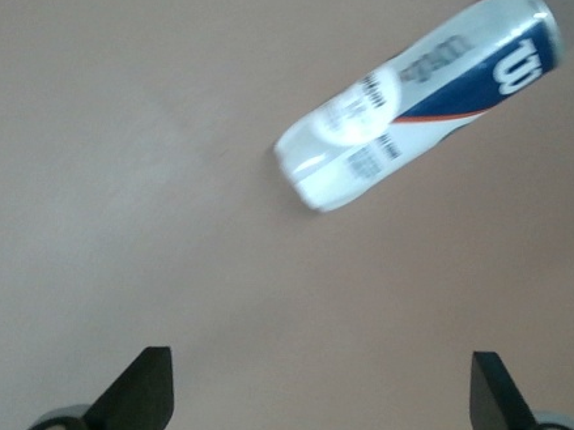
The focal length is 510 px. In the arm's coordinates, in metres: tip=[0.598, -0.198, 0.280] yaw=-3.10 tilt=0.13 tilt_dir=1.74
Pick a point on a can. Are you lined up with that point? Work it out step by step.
Can: pixel (500, 43)
Going straight down, the gripper lands at: (335, 205)
Offset right in the image ≈ 0.115 m
Offset up in the image ≈ 0.116 m
Image right, in the arm's axes = (cos(yaw), sin(yaw)) = (cos(-3.10), sin(-3.10)) = (-0.999, -0.042)
Image up, in the arm's axes = (-sin(yaw), cos(yaw)) = (0.042, -0.999)
Move = offset right × image right + offset up × image up = 0.115 × (-0.999, -0.042) + 0.116 × (0.042, -0.999) = (-0.110, -0.121) m
Target = tip + move = (0.598, -0.198) + (-0.110, -0.121) = (0.488, -0.319) m
Length of the move = √((-0.110)² + (-0.121)²) = 0.164 m
Lined up (within 0.02 m)? 0.164 ≥ 0.02, so no
